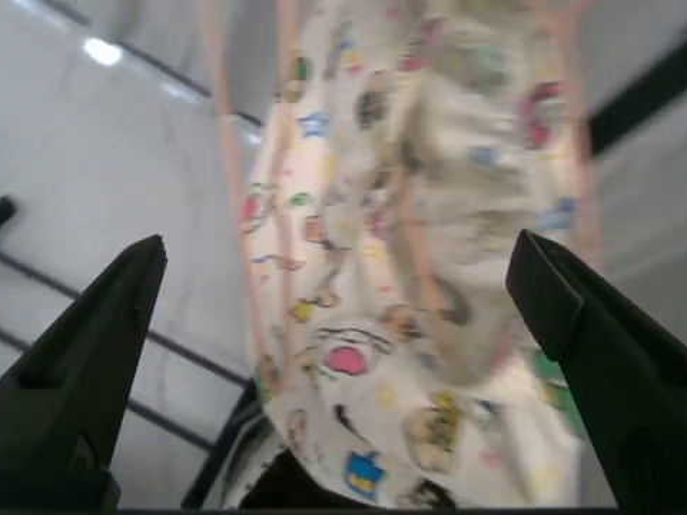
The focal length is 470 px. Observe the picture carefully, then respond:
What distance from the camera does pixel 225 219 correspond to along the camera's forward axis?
1294 millimetres

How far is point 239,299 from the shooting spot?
121.2 cm

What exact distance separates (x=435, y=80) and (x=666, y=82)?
0.345 ft

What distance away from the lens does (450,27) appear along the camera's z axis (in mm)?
257

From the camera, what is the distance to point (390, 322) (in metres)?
0.295

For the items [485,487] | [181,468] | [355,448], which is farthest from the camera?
[181,468]

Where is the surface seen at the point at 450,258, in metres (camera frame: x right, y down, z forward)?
(0.060, 0.000, 0.272)

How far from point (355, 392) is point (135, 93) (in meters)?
1.346

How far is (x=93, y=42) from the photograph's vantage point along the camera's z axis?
1.350m

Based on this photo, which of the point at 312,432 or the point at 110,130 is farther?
the point at 110,130

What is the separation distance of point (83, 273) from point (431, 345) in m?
1.052

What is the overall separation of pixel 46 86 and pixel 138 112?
0.836ft

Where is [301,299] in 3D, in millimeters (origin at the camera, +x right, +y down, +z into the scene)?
(-40, 40, 437)

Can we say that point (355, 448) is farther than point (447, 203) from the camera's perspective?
Yes

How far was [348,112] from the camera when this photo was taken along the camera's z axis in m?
0.379

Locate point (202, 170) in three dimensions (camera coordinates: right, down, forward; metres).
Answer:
(-0.413, -0.254, 1.331)

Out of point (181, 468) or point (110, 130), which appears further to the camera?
point (110, 130)

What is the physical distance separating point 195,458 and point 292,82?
906 mm

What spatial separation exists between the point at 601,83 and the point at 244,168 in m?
0.924

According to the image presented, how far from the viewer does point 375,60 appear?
338 millimetres

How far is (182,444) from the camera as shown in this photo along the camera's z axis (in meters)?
1.021

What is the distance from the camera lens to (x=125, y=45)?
4.492 feet

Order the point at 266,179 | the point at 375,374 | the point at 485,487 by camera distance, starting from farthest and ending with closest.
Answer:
the point at 266,179, the point at 375,374, the point at 485,487
